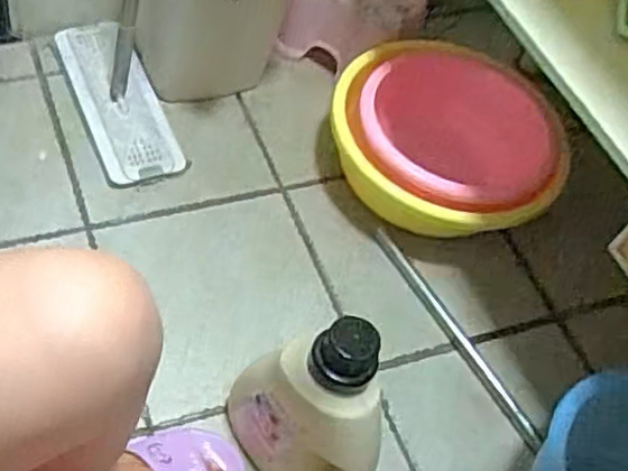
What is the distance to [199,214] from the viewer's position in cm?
103.7

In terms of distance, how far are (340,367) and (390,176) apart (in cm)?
46.0

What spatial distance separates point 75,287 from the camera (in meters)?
0.37

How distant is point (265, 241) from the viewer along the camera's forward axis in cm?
104.0

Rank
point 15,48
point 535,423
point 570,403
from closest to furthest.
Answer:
point 570,403 → point 535,423 → point 15,48

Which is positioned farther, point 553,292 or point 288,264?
point 553,292

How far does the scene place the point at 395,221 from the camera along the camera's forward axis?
1072mm

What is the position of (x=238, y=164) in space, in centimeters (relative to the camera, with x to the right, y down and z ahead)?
(-12.2, -10.9, 110.1)

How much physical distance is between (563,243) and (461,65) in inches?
11.99

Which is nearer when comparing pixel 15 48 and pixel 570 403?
pixel 570 403

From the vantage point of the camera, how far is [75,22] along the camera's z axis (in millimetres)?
1159

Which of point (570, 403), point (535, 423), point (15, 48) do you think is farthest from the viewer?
point (15, 48)

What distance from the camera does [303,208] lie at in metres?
1.08

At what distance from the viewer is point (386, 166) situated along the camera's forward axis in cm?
106.7

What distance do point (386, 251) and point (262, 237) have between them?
0.18m

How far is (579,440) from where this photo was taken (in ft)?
2.90

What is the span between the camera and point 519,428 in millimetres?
970

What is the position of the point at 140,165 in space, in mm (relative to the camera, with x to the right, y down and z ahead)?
(-259, -105, 1031)

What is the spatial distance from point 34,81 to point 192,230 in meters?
0.36

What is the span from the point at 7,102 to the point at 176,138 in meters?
0.28

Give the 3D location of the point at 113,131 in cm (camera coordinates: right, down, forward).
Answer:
(-30.7, -16.0, 105.3)

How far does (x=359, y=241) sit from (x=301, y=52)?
0.37 m
